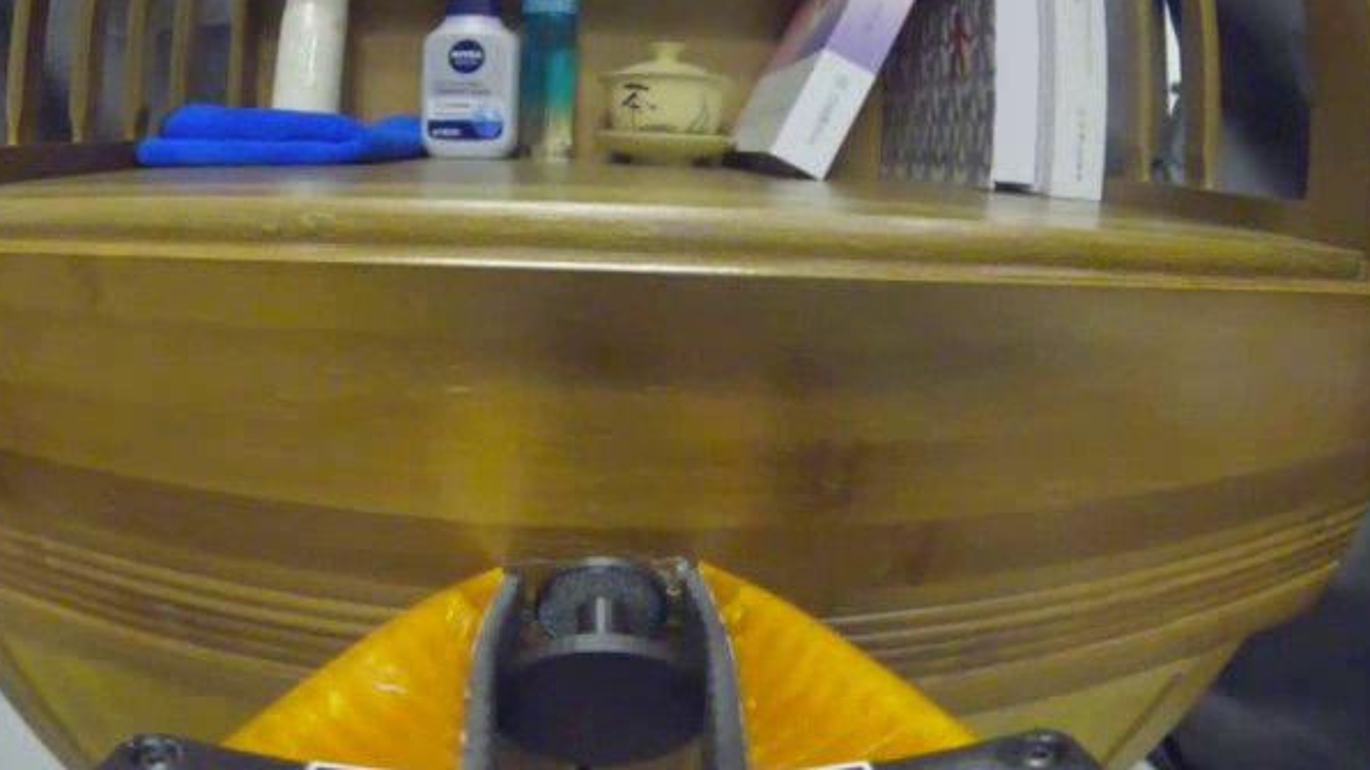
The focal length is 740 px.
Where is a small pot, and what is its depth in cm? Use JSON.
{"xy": [658, 93], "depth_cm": 41.0}
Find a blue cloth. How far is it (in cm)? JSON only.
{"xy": [210, 132], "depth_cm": 34.3}
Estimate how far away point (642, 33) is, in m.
0.477
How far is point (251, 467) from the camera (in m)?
0.146
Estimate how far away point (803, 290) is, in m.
0.144
